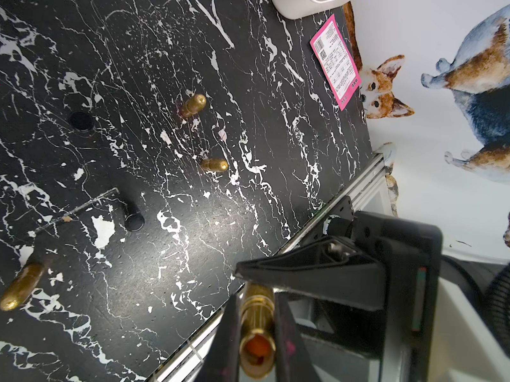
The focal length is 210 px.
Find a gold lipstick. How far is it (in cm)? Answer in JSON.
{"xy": [257, 316], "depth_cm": 8.0}
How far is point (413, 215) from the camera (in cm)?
68.7
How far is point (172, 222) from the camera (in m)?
0.332
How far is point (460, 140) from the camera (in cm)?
50.7
